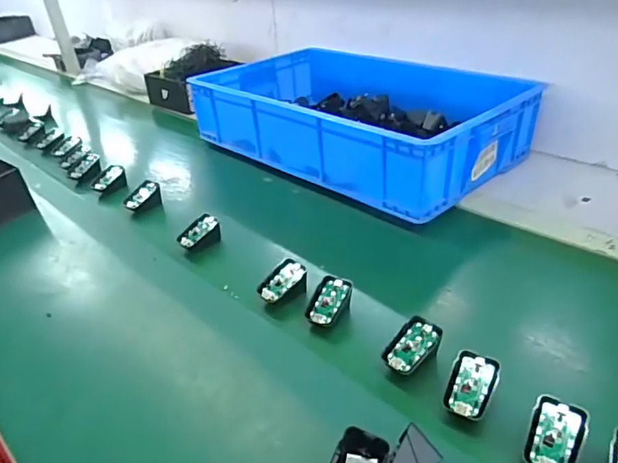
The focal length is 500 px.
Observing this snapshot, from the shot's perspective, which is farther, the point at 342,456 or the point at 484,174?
the point at 484,174

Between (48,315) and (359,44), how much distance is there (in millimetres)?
890

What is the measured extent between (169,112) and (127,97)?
255 mm

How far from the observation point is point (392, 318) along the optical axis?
0.651 m

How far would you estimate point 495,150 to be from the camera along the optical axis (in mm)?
890

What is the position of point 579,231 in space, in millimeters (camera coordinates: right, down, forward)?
(417, -1, 767)

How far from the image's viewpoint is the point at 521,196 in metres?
0.882

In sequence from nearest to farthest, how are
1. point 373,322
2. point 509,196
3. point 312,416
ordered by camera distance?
point 312,416 < point 373,322 < point 509,196

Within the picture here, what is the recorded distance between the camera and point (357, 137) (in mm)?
804

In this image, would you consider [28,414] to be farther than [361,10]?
No

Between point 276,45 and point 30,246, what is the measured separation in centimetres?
90.4

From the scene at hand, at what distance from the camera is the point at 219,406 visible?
0.555 metres

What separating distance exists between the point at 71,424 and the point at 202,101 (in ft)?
2.555

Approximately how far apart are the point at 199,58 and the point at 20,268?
0.786m

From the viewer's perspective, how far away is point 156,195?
0.936 metres

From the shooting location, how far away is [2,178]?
3.099 feet

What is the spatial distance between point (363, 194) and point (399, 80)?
0.474 metres

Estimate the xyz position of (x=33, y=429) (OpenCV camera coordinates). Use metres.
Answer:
(-0.299, 0.215, 0.540)

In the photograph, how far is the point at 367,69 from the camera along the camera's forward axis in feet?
4.121

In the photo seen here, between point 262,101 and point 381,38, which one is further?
point 381,38

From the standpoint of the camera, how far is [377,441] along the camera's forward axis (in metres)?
0.444

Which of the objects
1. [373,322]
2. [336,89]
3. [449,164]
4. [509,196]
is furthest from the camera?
[336,89]

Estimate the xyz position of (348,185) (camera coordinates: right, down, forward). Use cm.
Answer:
(6.9, -8.0, 87.6)
